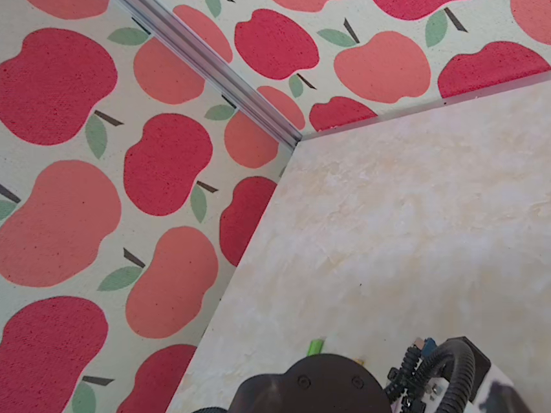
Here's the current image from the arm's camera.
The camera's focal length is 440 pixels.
1. Depth estimate for point (x=31, y=242), please. [cm]
76 cm
2. Is point (x=196, y=391) nearer to the point the photo was taken from than point (x=330, y=348)?
Nope
3. what depth is point (x=331, y=113) at
[cm]
87 cm
4. Let me know the depth of point (x=4, y=13). [cm]
75 cm
